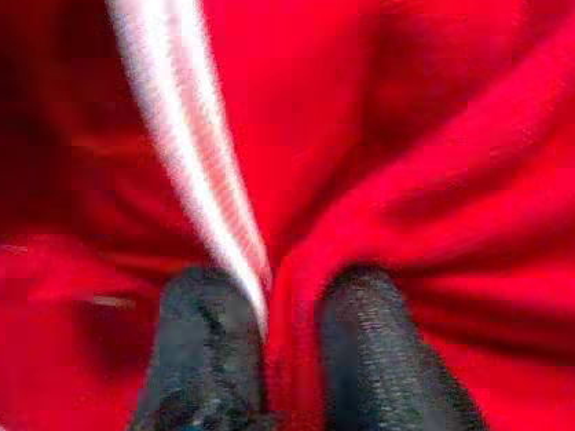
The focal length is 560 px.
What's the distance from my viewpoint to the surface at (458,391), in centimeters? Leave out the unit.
6.5
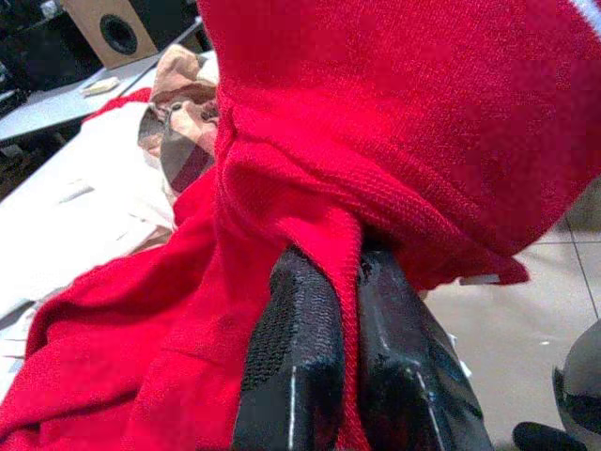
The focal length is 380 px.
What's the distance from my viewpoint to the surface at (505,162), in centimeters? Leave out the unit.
7.9
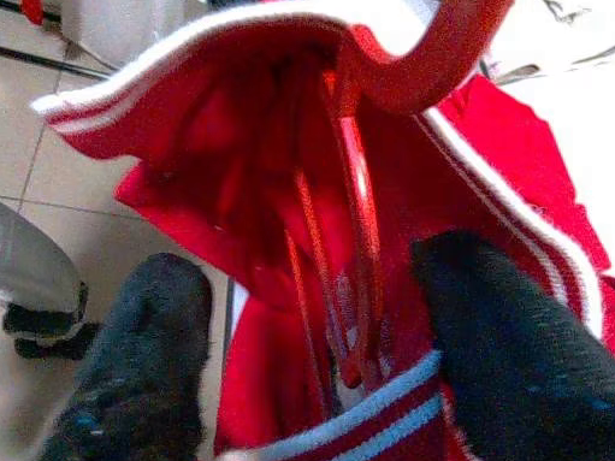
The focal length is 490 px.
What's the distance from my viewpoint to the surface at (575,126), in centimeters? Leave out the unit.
46.5
